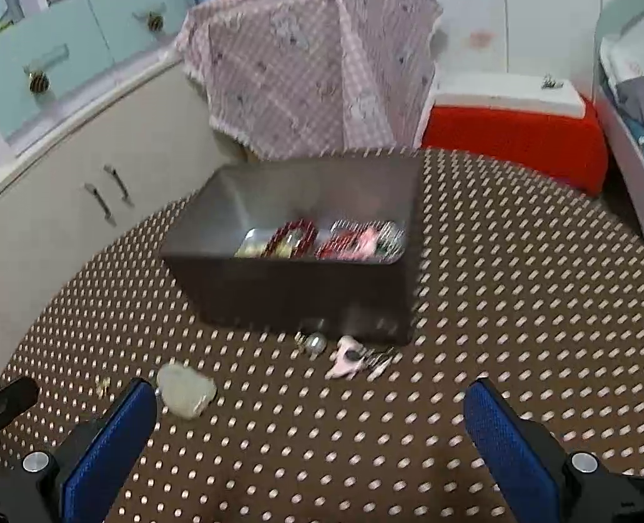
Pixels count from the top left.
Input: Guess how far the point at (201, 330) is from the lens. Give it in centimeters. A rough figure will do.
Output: 25 centimeters
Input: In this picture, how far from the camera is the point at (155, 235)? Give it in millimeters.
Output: 350 millimeters
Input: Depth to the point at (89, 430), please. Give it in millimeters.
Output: 74 millimeters
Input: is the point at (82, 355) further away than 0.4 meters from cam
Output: No
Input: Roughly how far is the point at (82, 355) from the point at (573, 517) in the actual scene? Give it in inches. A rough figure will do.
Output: 12 inches
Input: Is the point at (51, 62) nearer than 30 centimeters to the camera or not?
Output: No
